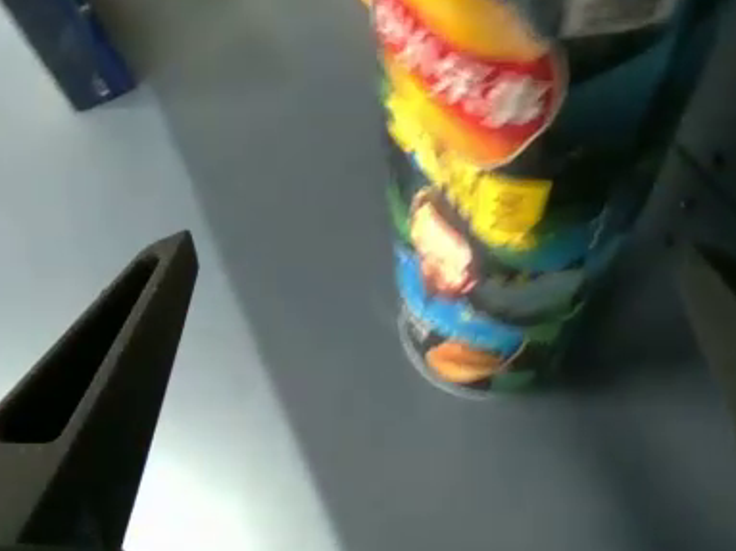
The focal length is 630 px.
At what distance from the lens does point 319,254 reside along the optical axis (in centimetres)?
31.2

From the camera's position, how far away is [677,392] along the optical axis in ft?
0.830

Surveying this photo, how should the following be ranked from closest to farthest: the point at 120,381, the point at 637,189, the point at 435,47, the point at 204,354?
1. the point at 120,381
2. the point at 435,47
3. the point at 637,189
4. the point at 204,354

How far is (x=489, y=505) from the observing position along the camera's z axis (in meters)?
0.242

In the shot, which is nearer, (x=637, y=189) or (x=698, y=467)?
(x=637, y=189)

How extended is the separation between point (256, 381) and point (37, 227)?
5.97 inches

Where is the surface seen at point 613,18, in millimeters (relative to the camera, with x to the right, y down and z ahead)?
(43, -45, 107)

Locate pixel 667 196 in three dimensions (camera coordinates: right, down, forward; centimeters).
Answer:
(12.3, -3.2, 25.1)

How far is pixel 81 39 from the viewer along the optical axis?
0.321m

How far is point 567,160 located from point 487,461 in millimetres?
151

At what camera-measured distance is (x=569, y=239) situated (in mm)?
162

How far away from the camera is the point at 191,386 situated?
281mm

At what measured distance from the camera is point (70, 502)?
0.077 m

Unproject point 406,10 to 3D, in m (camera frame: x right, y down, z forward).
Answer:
(0.008, -0.052, 0.122)

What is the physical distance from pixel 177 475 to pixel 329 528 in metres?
0.067

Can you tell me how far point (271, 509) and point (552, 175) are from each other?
0.177m

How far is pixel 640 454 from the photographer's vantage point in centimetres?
24.4

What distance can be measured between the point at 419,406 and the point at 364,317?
1.95 inches

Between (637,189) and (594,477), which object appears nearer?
(637,189)

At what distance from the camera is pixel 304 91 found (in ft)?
1.220

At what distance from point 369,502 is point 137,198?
0.659 feet

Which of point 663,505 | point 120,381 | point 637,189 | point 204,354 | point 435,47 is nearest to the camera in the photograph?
point 120,381
